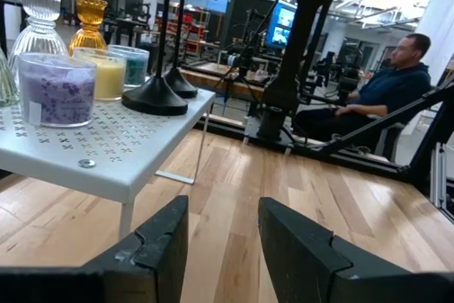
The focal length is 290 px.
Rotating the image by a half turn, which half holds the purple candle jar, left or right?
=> right
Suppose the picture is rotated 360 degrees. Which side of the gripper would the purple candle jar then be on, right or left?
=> left
